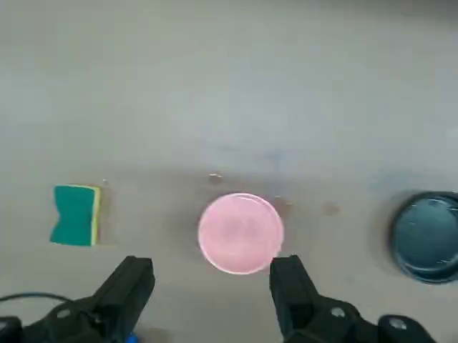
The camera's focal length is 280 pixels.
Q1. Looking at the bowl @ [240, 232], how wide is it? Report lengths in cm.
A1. Approx. 13.9 centimetres.

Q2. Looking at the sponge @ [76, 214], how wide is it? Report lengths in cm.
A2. Approx. 6.8 centimetres.

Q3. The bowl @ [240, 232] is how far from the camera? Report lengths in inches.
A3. Approx. 18.8 inches.

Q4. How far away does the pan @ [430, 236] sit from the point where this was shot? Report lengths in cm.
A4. Approx. 49.7 centimetres.

